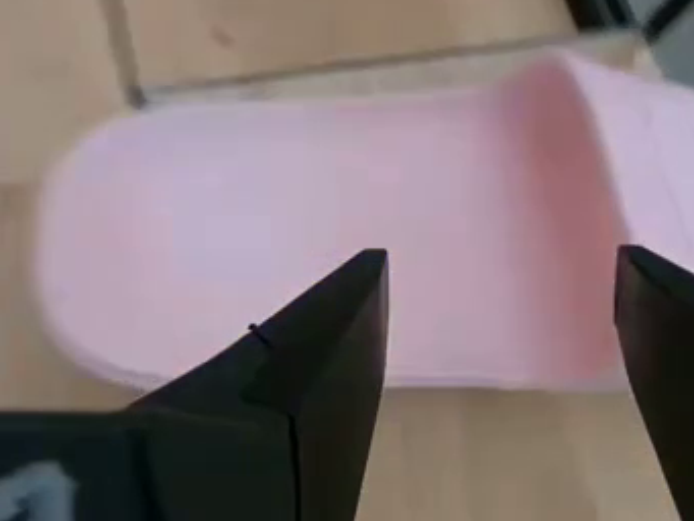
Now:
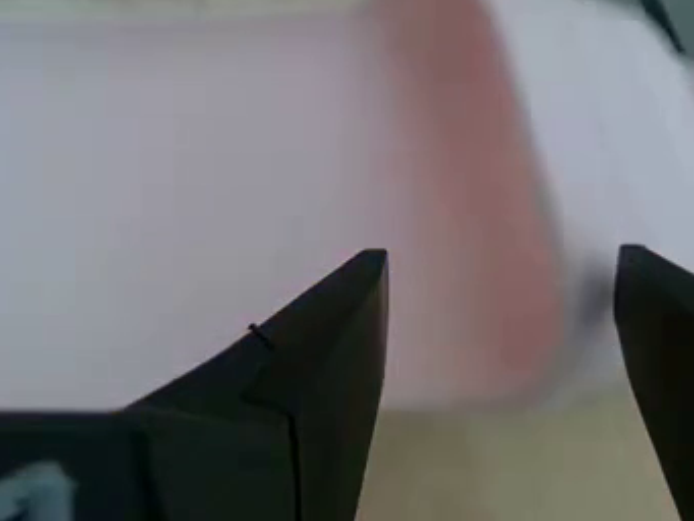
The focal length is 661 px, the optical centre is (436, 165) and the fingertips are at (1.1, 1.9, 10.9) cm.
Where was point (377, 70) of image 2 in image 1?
[495, 143]
